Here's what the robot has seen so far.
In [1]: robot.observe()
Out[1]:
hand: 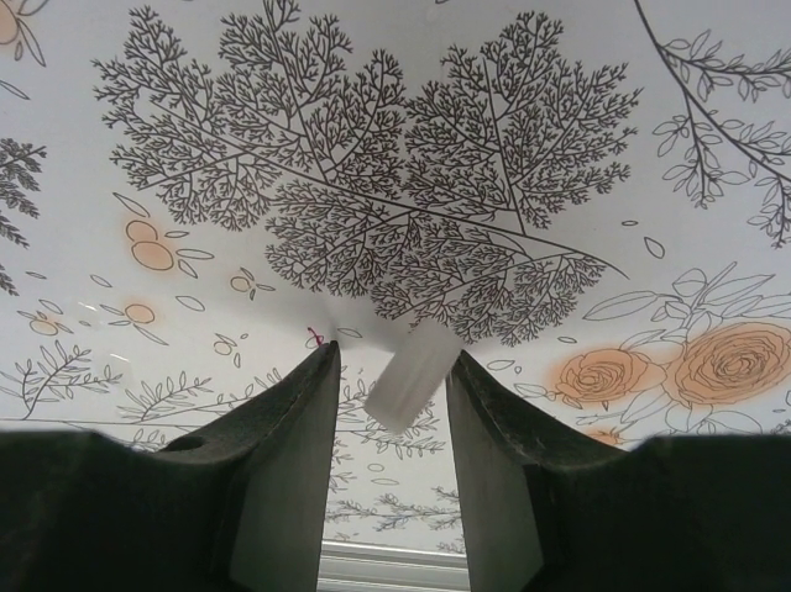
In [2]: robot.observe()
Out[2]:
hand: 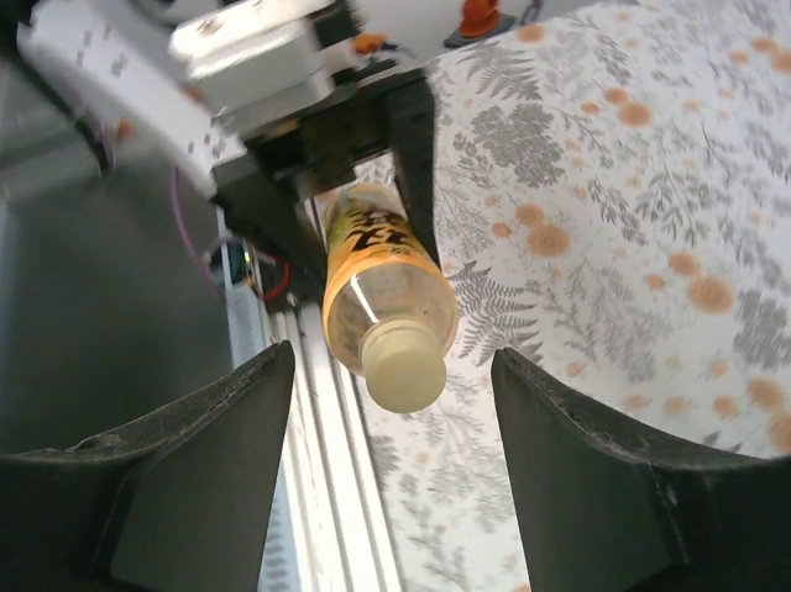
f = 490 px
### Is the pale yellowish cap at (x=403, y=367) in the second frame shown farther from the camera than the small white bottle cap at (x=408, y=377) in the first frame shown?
yes

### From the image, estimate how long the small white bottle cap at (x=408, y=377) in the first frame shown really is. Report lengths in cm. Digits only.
3.3

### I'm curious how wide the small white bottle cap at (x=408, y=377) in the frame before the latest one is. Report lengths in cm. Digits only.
1.5

